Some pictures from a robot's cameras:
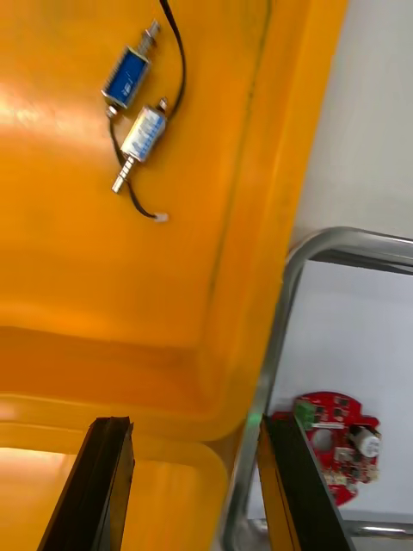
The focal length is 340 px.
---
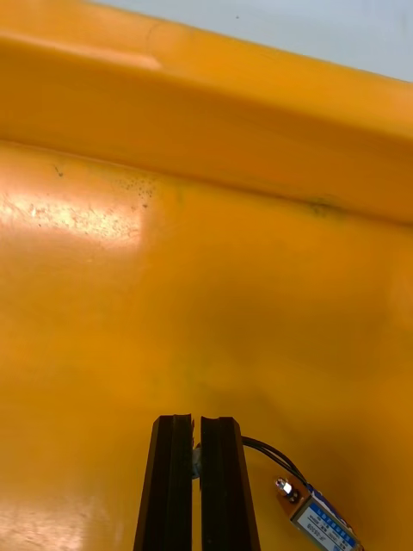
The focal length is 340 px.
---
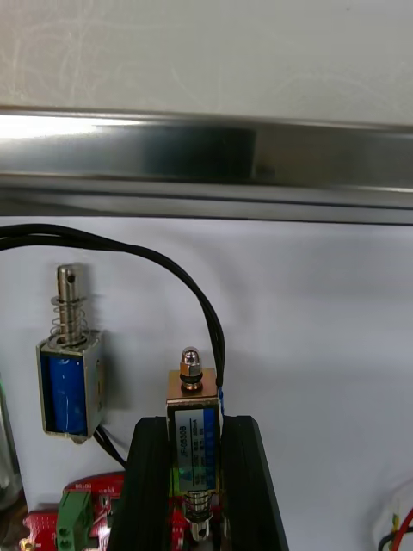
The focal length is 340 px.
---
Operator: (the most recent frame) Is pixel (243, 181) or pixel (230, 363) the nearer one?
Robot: pixel (243, 181)
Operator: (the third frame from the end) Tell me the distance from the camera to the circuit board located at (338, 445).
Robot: 254 millimetres
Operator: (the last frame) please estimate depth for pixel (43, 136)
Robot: 60 millimetres
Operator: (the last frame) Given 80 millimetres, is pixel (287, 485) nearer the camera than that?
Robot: no
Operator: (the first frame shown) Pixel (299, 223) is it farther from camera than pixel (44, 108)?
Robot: yes
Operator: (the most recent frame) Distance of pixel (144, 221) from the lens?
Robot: 94 millimetres
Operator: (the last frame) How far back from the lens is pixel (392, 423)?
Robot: 121 millimetres
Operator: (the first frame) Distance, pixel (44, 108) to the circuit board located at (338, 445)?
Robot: 307 millimetres
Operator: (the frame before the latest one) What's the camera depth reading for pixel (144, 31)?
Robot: 82 millimetres
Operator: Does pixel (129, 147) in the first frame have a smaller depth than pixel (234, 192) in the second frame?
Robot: no
